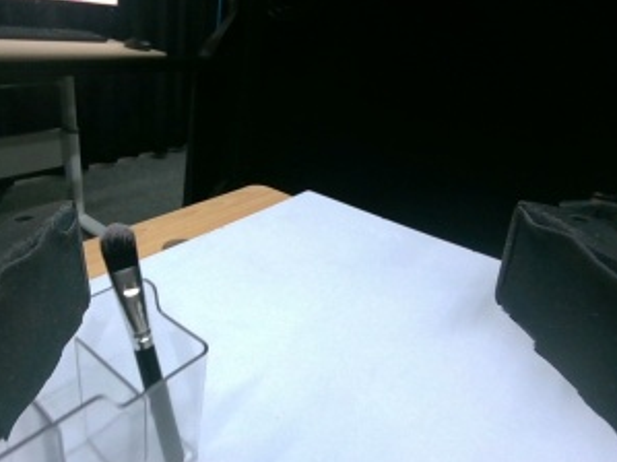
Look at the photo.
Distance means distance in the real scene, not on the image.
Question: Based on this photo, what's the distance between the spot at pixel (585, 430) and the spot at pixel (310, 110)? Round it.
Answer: 106cm

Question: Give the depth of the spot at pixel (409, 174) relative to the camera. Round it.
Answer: 110cm

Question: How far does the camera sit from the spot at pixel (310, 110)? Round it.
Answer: 127cm

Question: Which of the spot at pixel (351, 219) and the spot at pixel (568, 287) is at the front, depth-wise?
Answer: the spot at pixel (568, 287)

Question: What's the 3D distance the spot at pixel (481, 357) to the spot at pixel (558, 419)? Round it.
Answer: 7cm

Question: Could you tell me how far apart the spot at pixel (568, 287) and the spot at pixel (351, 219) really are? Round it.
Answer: 54cm

